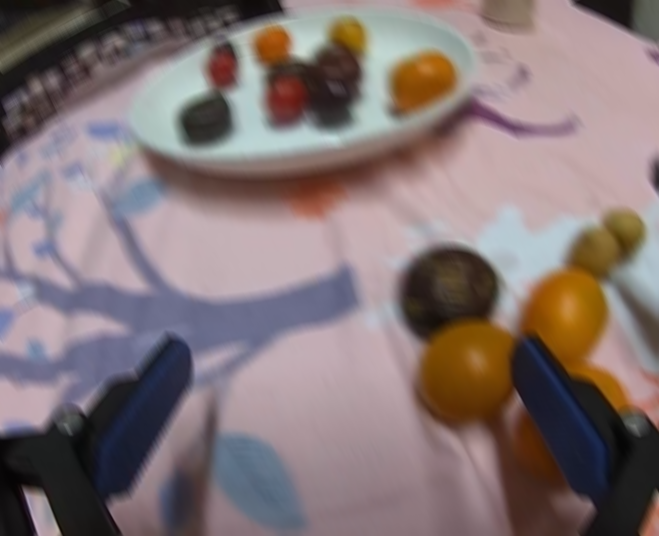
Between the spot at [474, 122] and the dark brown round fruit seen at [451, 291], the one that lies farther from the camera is the spot at [474, 122].
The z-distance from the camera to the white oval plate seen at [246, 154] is 17.8 centimetres.
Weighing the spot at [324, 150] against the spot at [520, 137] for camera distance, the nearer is the spot at [324, 150].
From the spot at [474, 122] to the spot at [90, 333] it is 26.0 centimetres.
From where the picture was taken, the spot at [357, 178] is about 21.2 centimetres away.
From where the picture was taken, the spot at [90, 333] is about 16.6 centimetres away.
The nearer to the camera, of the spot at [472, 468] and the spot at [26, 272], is the spot at [472, 468].
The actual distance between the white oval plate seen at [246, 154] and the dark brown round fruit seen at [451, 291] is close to 11.2 centimetres.
